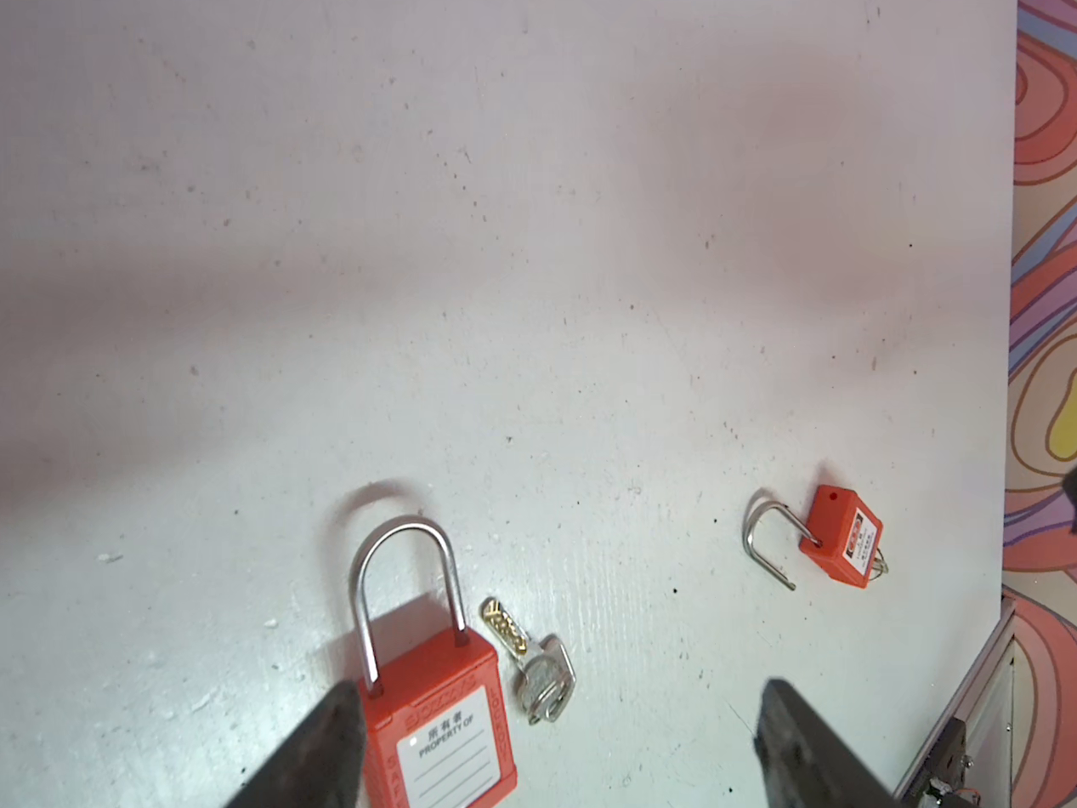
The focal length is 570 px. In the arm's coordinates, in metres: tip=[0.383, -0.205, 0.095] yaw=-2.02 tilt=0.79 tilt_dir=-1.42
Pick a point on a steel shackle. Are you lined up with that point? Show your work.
Steel shackle: pixel (399, 524)
Where the gripper would land if lowered vertically: (366, 579)
Gap right in the picture ≈ 0.006 m
Gap up in the picture ≈ 0.015 m
Picture right, in the arm's axes = (cos(yaw), sin(yaw)) = (cos(-2.02), sin(-2.02)) = (-0.434, -0.901)
Picture up, in the arm's axes = (-sin(yaw), cos(yaw)) = (0.901, -0.434)
Move = gap right × picture right + gap up × picture up = 0.006 × (-0.434, -0.901) + 0.015 × (0.901, -0.434) = (0.011, -0.012) m
New position = tip + move = (0.383, -0.205) + (0.011, -0.012) = (0.394, -0.217) m
Distance to move = √(0.011² + (-0.012)²) = 0.016 m
Lined up (within 0.02 m)? 0.016 < 0.02, so yes
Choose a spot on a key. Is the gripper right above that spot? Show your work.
Key: pixel (547, 680)
Where the gripper would land if lowered vertically: (366, 579)
Gap right in the picture ≈ 0.064 m
Gap up in the picture ≈ -0.049 m
Picture right, in the arm's axes = (cos(yaw), sin(yaw)) = (cos(-2.02), sin(-2.02)) = (-0.434, -0.901)
Picture up, in the arm's axes = (-sin(yaw), cos(yaw)) = (0.901, -0.434)
Move = gap right × picture right + gap up × picture up = 0.064 × (-0.434, -0.901) + (-0.049) × (0.901, -0.434) = (-0.072, -0.036) m
New position = tip + move = (0.383, -0.205) + (-0.072, -0.036) = (0.311, -0.241) m
Distance to move = √((-0.072)² + (-0.036)²) = 0.080 m
Lined up (within 0.02 m)? 0.080 ≥ 0.02, so no
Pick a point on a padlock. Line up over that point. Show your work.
Padlock: pixel (439, 765)
Where the gripper would land if lowered vertically: (366, 579)
Gap right in the picture ≈ 0.014 m
Gap up in the picture ≈ -0.047 m
Picture right, in the arm's axes = (cos(yaw), sin(yaw)) = (cos(-2.02), sin(-2.02)) = (-0.434, -0.901)
Picture up, in the arm's axes = (-sin(yaw), cos(yaw)) = (0.901, -0.434)
Move = gap right × picture right + gap up × picture up = 0.014 × (-0.434, -0.901) + (-0.047) × (0.901, -0.434) = (-0.048, 0.008) m
New position = tip + move = (0.383, -0.205) + (-0.048, 0.008) = (0.335, -0.197) m
Distance to move = √((-0.048)² + 0.008²) = 0.049 m
Lined up already (within 0.02 m)? 0.049 ≥ 0.02, so no
